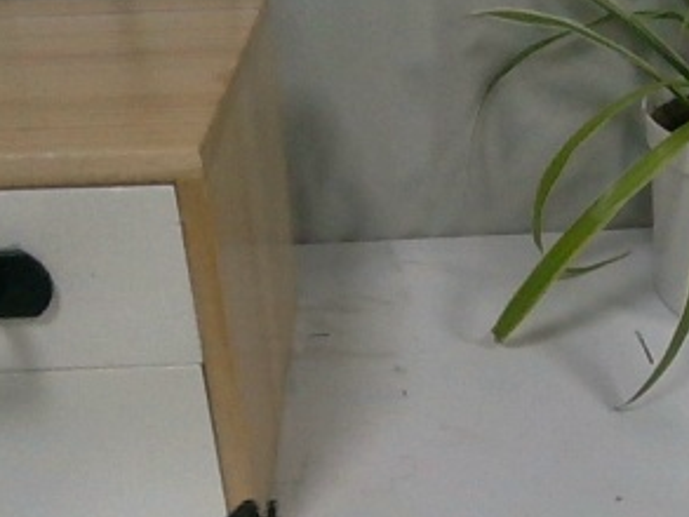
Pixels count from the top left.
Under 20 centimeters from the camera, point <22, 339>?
No.
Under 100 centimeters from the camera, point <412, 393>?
Yes.
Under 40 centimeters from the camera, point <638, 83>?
No.
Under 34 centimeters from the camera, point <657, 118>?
No.
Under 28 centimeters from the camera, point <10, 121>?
No.
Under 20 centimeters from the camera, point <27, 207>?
No.
